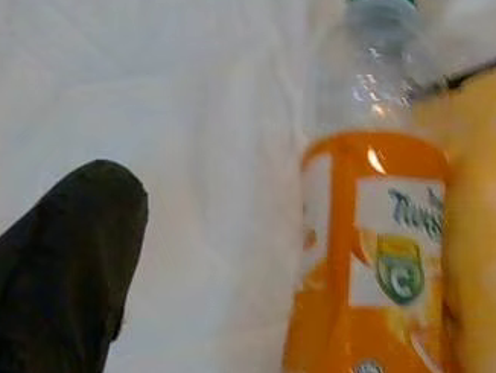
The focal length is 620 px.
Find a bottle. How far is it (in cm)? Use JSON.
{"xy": [368, 369], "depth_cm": 16.9}
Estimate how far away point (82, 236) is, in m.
0.08
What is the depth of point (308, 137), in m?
0.25
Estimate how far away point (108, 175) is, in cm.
9.5
